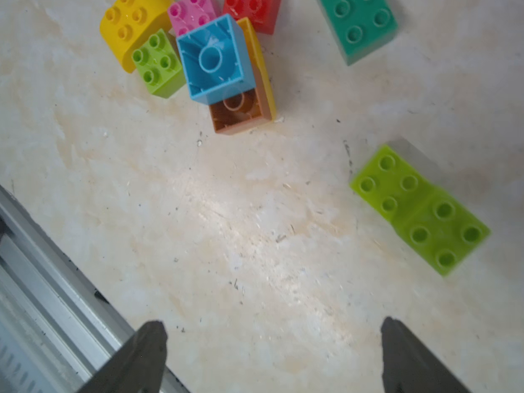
Question: Please say which way the yellow brick seen at (135,18) must be moved horizontally for it to be centred in this photo.
A: left B: right
Answer: B

Question: Left or right: which way does the yellow brick seen at (135,18) travel to reach the blue brick seen at (216,64) in this shot?
A: right B: left
Answer: A

Question: Is the blue brick seen at (216,64) narrow enough for the robot's fingers, which open to 20 millimetres?
A: Yes B: No
Answer: B

